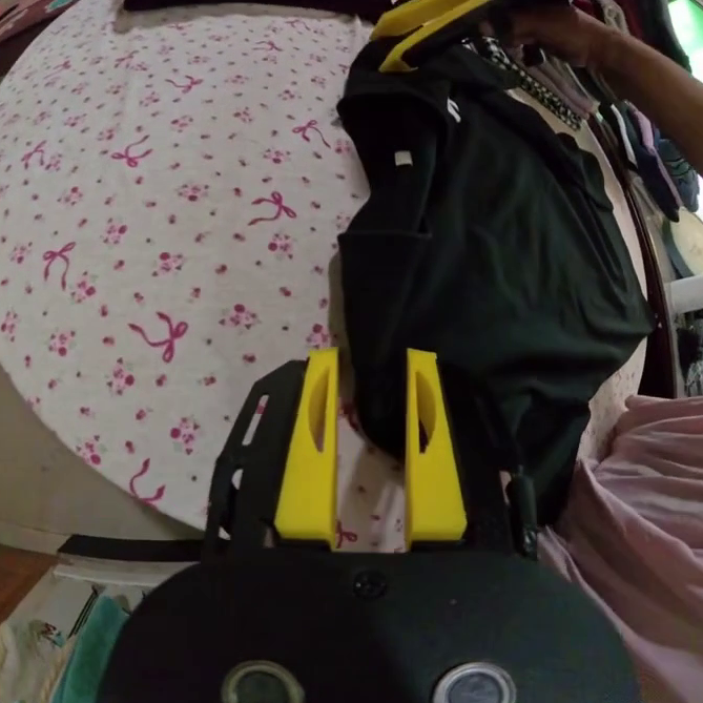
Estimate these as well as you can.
Tell which is farther away: the spot at pixel (601, 280) or the spot at pixel (249, 172).
A: the spot at pixel (249, 172) B: the spot at pixel (601, 280)
B: the spot at pixel (601, 280)
Tell which is farther away: the spot at pixel (543, 427) or the spot at pixel (159, 362).
A: the spot at pixel (159, 362) B: the spot at pixel (543, 427)
B: the spot at pixel (543, 427)
From where this photo was taken, how far away is the spot at pixel (264, 298)?
A: 10.8 inches B: 6.8 inches C: 17.2 inches
B: 6.8 inches
